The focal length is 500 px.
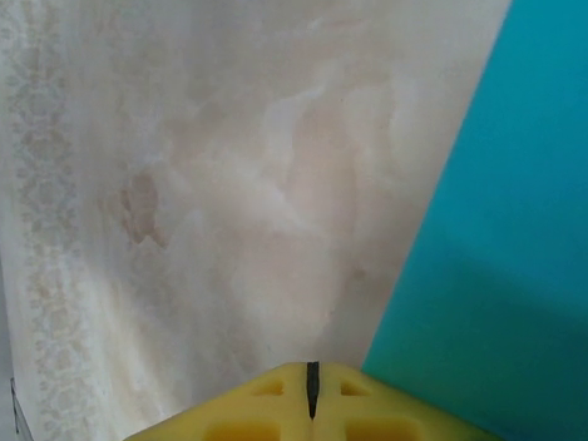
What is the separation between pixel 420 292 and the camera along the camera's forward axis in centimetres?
7.6

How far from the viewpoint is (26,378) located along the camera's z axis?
1.760ft

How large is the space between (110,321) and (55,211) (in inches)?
4.47

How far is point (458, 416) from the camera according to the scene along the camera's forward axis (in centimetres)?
7.1

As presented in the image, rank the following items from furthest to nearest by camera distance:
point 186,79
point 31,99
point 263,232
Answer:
point 31,99 > point 186,79 > point 263,232

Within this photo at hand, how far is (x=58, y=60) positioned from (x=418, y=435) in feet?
0.870

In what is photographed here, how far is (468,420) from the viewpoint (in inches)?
2.81

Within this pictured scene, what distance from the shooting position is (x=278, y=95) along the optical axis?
10.4 cm

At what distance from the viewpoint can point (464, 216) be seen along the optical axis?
0.067 m

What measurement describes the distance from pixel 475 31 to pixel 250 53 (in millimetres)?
59

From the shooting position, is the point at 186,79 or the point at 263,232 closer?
the point at 263,232

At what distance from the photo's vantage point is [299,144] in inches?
3.96

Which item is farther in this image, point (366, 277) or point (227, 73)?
point (227, 73)

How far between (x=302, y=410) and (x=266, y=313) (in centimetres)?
4.7

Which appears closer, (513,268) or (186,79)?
(513,268)

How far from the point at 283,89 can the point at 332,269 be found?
0.039 metres

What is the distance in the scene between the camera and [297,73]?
0.098m

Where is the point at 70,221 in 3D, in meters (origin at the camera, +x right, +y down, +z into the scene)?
(-0.124, 0.000, 0.279)

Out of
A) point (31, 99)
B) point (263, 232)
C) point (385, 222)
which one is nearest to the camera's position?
point (385, 222)

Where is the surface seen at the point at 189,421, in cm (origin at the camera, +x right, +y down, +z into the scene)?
(-1.5, 2.9, 7.1)

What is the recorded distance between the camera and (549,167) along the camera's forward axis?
0.057 meters

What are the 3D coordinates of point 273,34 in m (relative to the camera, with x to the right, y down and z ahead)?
(-0.004, -0.039, 0.103)
